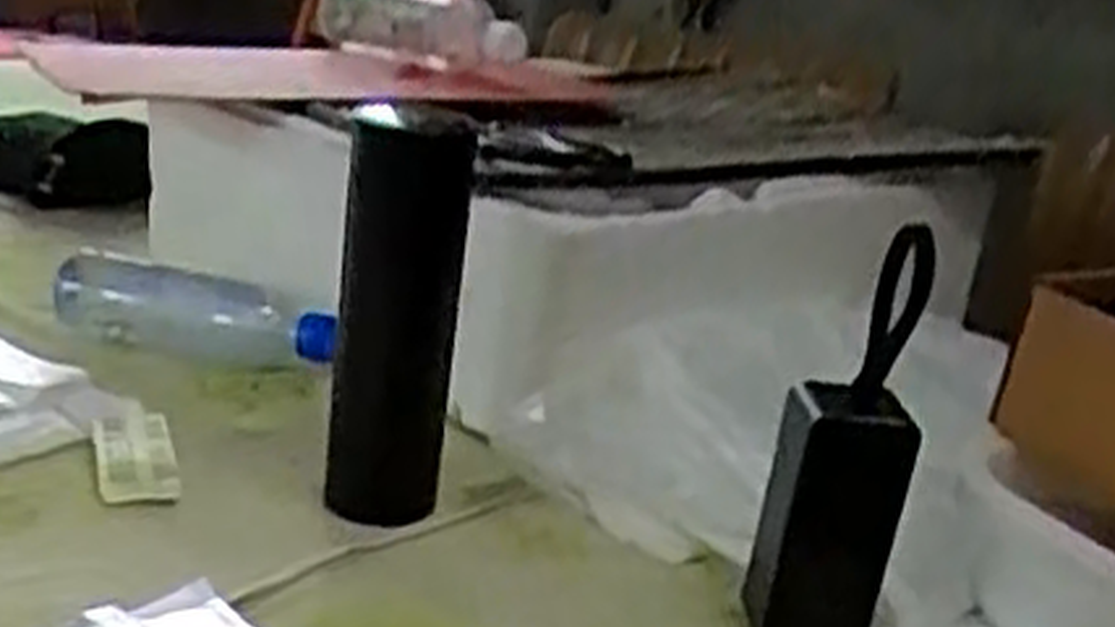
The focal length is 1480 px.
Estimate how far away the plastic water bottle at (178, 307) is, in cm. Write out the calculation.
Opposite edges: (53, 284), (335, 347)
Actual span ≈ 20.1 cm
Span in the image = √((335 - 53)² + (347 - 284)²) = 289 px
Depth = focal length × actual span / span in the image = 1480 × 20.1 / 289 = 102.9 cm
